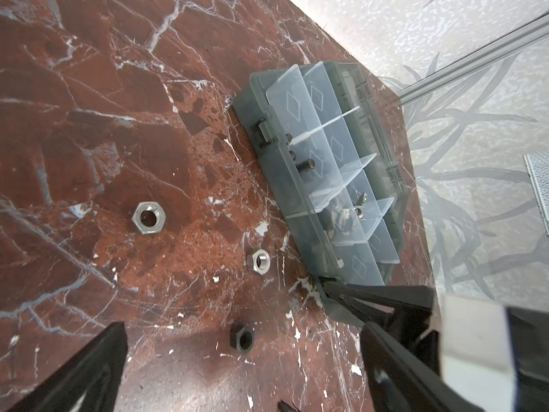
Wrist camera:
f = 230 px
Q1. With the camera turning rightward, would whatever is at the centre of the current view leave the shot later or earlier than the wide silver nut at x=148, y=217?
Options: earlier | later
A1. later

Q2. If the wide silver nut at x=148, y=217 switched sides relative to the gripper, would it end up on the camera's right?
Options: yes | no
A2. yes

